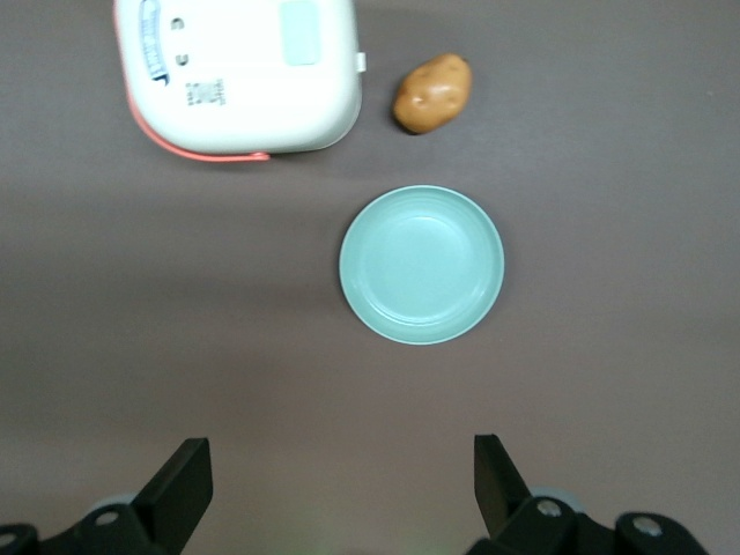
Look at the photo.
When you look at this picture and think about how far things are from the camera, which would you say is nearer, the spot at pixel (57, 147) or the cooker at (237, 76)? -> the cooker at (237, 76)
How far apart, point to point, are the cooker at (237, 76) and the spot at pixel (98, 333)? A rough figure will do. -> 43 cm
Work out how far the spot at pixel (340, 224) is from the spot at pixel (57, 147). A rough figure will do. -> 36 cm
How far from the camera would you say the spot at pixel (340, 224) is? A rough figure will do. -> 55 cm
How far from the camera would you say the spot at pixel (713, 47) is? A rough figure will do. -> 50 cm
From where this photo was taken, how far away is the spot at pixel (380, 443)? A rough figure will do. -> 62 cm
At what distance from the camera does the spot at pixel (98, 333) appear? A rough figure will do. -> 59 cm
